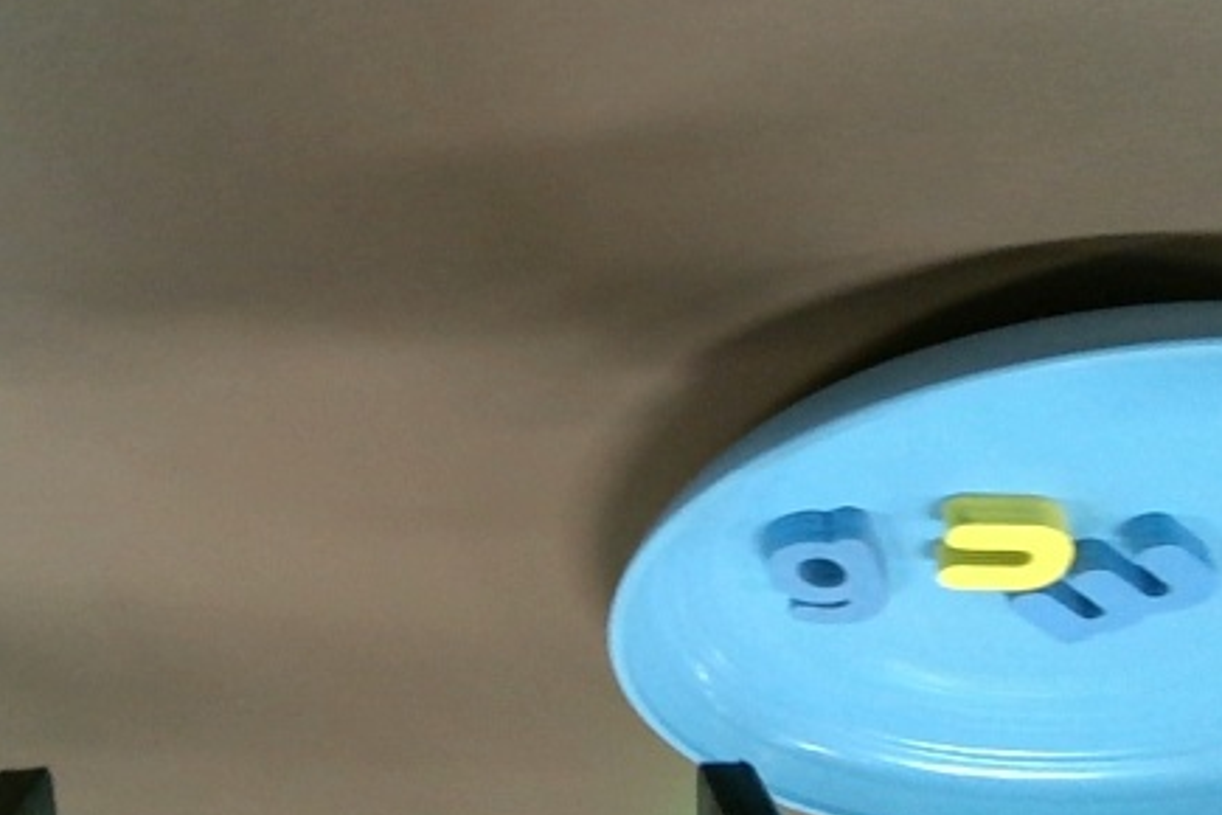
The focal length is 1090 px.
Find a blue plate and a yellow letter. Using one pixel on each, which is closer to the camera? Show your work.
Blue plate: at (1141, 695), depth ≈ 25.9 cm
Yellow letter: at (1004, 540), depth ≈ 21.5 cm
Depths: 21.5 < 25.9
Closer to the camera: yellow letter
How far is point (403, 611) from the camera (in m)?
0.297
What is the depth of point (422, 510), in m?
0.260
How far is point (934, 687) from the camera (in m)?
0.271
